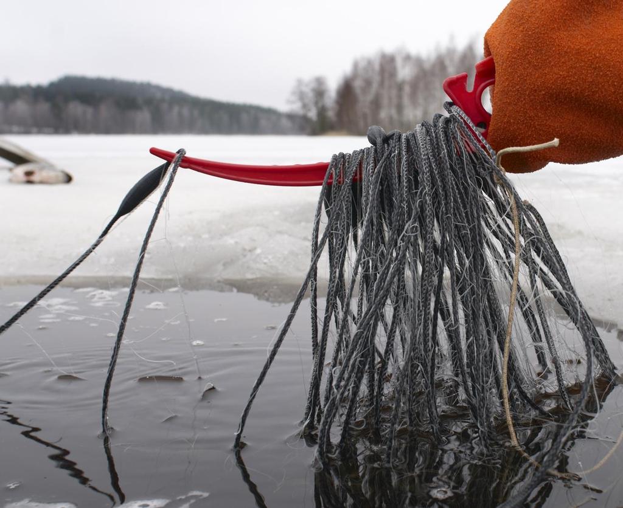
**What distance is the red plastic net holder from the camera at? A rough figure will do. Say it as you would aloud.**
twenty-eight inches

